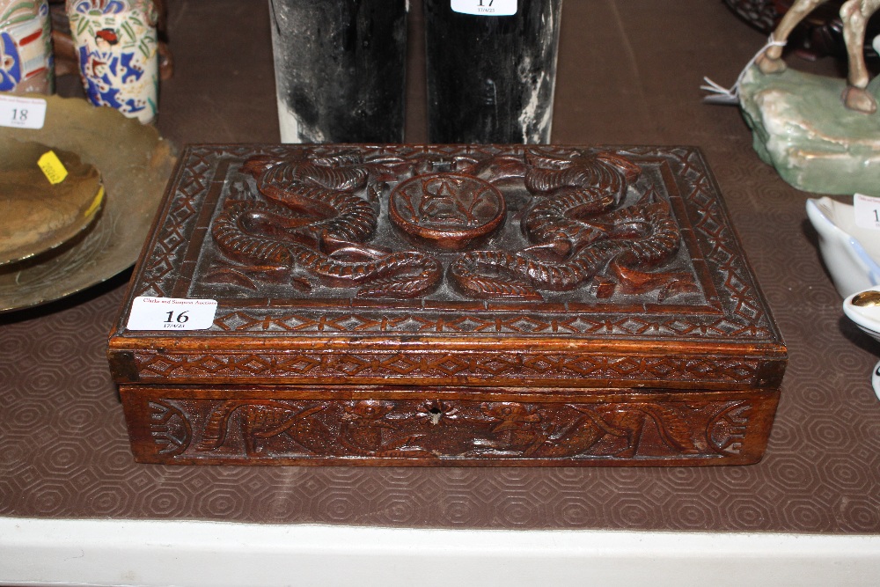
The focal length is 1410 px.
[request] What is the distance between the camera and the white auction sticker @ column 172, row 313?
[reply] roughly 0.631 metres
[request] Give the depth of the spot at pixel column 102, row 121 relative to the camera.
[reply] roughly 0.815 metres
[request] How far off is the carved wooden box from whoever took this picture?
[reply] roughly 0.637 metres
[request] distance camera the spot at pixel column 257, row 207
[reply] roughly 0.688 metres
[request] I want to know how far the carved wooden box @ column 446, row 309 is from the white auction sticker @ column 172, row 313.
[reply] roughly 0.123 metres
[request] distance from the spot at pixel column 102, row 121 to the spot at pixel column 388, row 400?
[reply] roughly 0.284 metres
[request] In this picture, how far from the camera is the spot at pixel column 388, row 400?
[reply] roughly 0.644 metres
